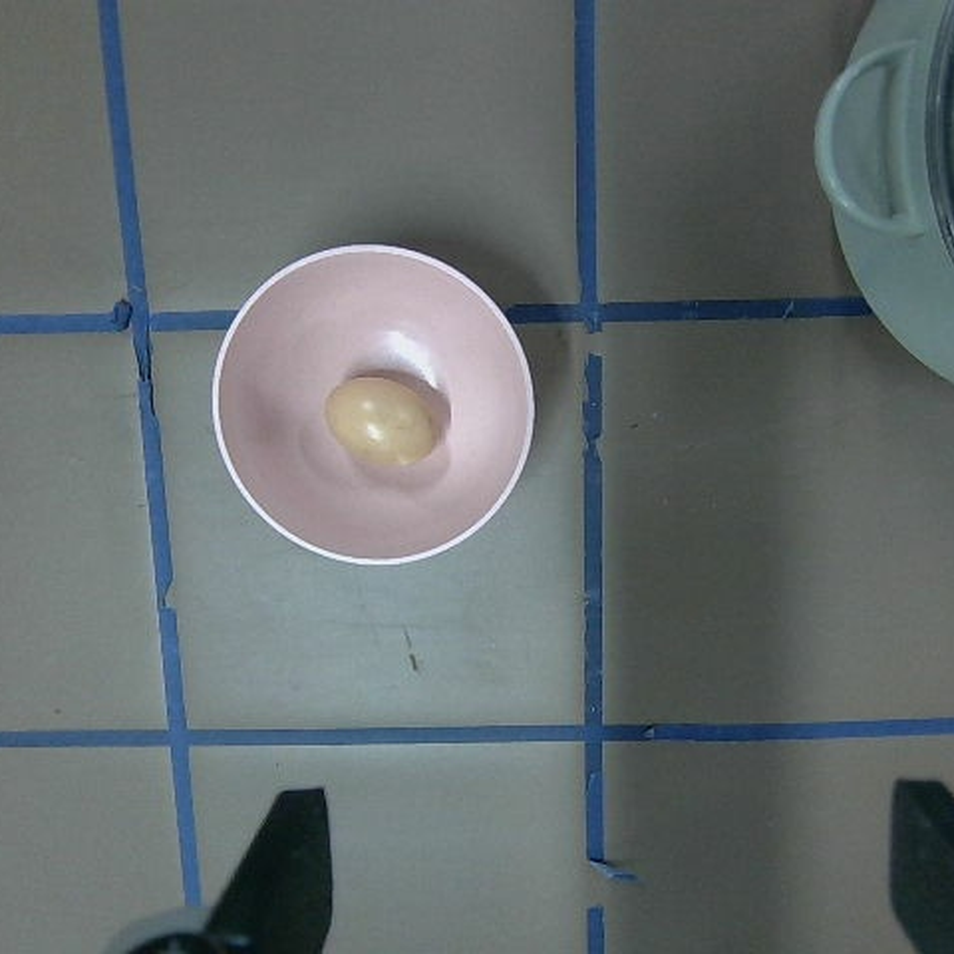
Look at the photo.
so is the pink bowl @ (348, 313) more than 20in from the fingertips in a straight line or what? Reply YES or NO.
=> NO
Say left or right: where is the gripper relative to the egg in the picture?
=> right
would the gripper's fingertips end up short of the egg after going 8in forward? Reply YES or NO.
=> YES
